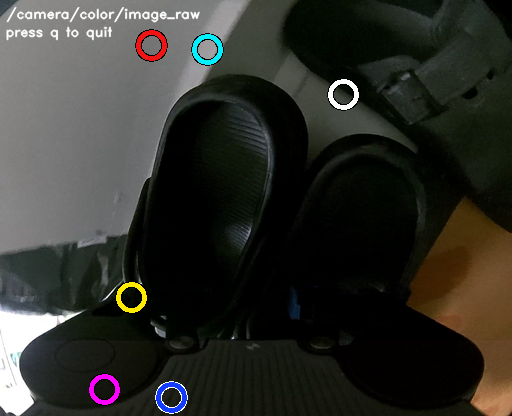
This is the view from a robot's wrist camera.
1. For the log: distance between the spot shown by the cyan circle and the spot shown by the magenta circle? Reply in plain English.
Straight-line distance, the spot shown by the cyan circle to the spot shown by the magenta circle: 18.8cm.
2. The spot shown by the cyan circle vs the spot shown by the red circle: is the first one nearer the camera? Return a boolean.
False
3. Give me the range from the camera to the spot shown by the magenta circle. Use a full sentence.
The spot shown by the magenta circle has a depth from the camera of 3.5cm.
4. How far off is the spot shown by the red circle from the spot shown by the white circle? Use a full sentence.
Measured point to point, the spot shown by the white circle and the spot shown by the red circle are 17.8cm apart.
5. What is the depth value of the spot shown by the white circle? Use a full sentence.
The camera is separated from the spot shown by the white circle by 20.2cm.
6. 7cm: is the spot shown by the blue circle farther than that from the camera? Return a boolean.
False
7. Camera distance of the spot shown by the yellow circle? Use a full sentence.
In this image, the depth of the spot shown by the yellow circle is roughly 7.7cm.
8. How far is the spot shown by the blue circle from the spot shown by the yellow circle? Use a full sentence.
The actual distance between the spot shown by the blue circle and the spot shown by the yellow circle is close to 4.7cm.
